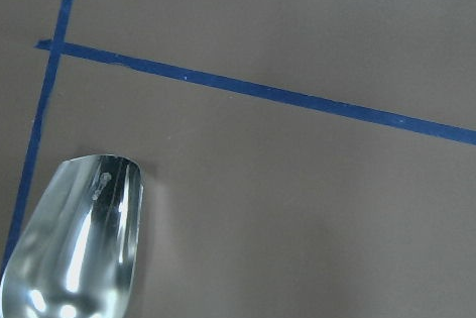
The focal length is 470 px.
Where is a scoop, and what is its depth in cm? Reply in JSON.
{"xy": [65, 290], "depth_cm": 33.5}
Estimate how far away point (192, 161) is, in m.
0.366
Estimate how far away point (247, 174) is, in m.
0.360
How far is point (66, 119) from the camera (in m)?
0.380
